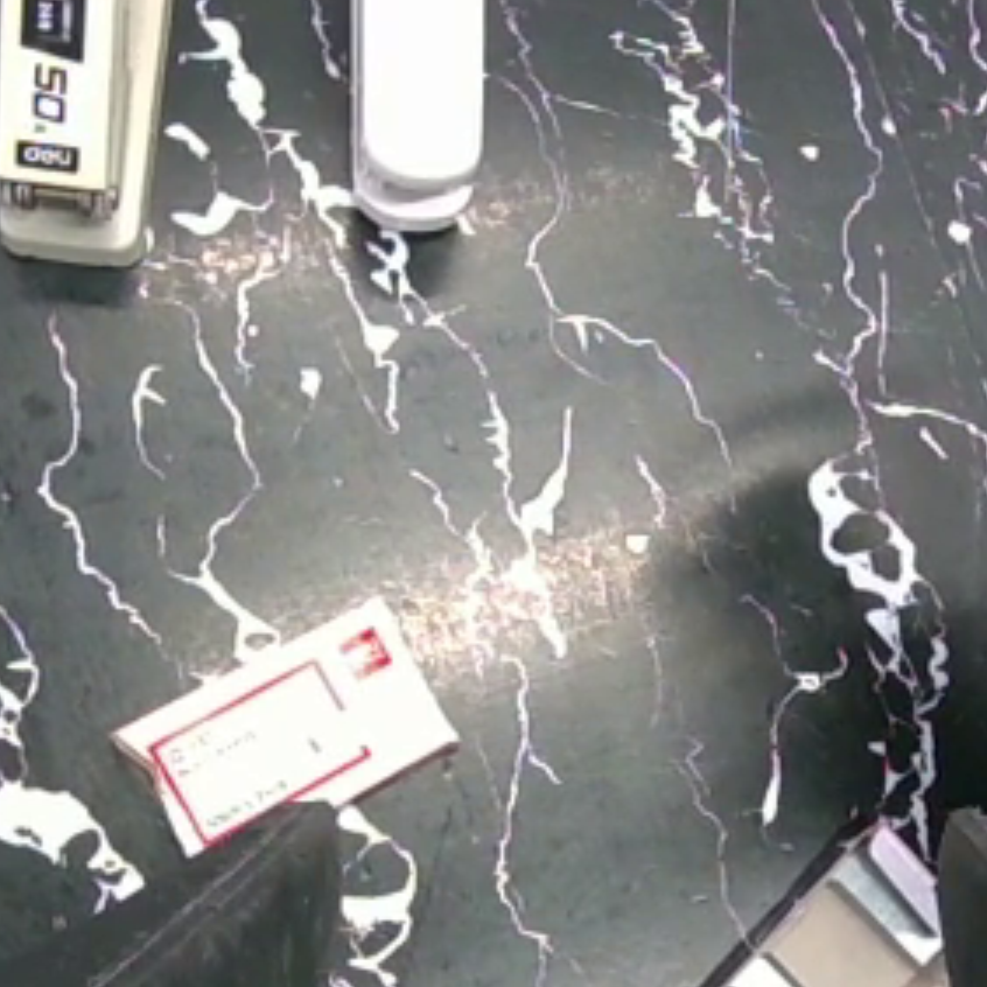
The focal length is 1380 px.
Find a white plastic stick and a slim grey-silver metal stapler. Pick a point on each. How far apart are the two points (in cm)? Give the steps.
White plastic stick: pixel (418, 19), depth ≈ 31.4 cm
Slim grey-silver metal stapler: pixel (85, 36), depth ≈ 29.5 cm
Difference in the image plane ≈ 7.0 cm
Depth difference = 31.4 - 29.5 = 1.9 cm
Total distance = √(difference in the image plane² + depth difference²) = √(7.0² + 1.9²) = 7.3 cm
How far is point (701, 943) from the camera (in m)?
0.344
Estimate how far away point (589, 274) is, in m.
0.362
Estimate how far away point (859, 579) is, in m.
0.370
